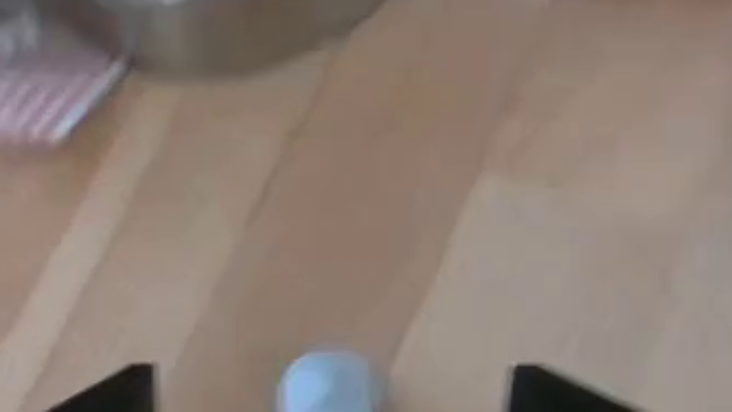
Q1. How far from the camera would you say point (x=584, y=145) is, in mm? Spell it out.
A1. one hundred eighty-seven millimetres

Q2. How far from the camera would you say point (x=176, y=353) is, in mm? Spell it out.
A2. one hundred seventy-one millimetres

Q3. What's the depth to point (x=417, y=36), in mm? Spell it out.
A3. two hundred two millimetres

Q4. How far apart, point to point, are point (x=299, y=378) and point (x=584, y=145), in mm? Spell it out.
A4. ninety-nine millimetres

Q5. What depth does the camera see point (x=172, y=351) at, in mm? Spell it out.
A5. one hundred seventy-one millimetres

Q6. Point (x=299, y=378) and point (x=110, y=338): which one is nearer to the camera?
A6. point (x=299, y=378)

